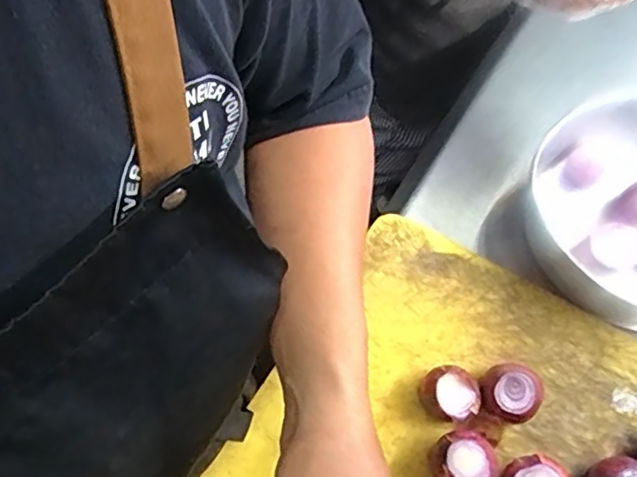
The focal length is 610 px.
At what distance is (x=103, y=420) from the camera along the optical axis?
0.905ft

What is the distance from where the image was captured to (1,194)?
0.619 ft

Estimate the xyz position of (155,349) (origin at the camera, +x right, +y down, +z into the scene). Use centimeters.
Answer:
(-7.5, 5.1, 27.4)

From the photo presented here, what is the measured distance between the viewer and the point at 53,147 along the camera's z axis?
19.4 centimetres

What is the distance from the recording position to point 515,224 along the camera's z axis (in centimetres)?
56.6

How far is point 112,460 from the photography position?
292 millimetres

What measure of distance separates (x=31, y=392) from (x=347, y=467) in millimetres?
148

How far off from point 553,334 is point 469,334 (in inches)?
2.70

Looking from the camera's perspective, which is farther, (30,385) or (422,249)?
(422,249)

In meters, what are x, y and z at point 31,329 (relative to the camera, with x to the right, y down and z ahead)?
(-0.106, 0.034, 0.217)

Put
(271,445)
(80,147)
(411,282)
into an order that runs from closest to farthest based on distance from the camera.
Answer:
(80,147)
(271,445)
(411,282)

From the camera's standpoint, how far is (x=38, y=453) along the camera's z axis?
10.36 inches

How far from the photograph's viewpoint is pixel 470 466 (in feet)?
1.47

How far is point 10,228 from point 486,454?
379 mm

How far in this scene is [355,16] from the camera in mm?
379

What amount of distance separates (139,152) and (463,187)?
1.508 ft

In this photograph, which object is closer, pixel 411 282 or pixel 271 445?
pixel 271 445

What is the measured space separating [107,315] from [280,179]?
14.9 cm

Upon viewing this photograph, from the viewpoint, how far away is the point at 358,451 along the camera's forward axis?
0.978ft

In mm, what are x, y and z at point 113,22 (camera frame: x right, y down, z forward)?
(-68, -71, 199)

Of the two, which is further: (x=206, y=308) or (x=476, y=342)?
(x=476, y=342)

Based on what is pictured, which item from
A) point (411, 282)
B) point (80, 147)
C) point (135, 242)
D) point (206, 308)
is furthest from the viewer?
point (411, 282)
